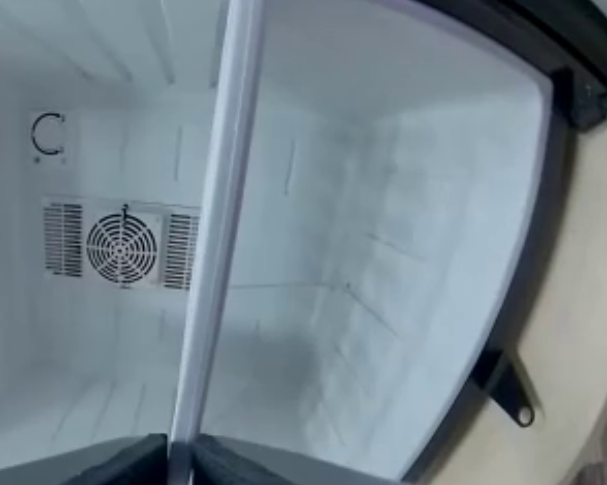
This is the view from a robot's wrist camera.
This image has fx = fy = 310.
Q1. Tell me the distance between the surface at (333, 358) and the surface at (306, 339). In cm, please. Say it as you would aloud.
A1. Six centimetres

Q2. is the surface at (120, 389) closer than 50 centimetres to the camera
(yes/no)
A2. Yes

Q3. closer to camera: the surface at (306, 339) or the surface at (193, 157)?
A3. The surface at (193, 157)

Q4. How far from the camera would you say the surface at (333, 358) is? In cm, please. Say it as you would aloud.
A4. Thirty-four centimetres

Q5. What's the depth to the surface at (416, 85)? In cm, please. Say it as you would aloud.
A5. Twenty-one centimetres

